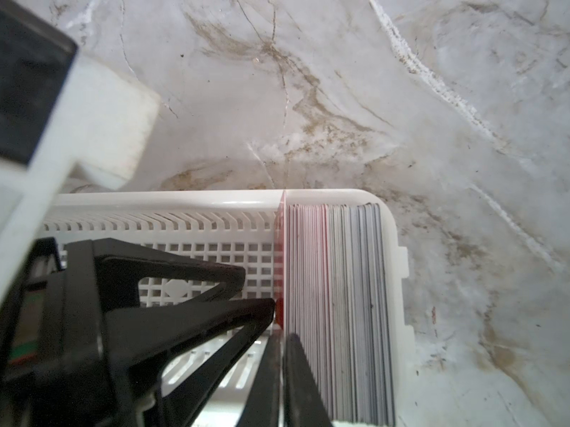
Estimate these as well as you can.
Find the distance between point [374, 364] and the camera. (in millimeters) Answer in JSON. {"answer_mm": 98}
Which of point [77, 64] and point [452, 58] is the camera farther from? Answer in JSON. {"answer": "point [452, 58]"}
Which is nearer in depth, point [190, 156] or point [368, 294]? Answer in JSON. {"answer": "point [368, 294]"}
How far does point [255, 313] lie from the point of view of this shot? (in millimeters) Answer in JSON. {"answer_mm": 115}
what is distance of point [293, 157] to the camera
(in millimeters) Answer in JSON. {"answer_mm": 177}
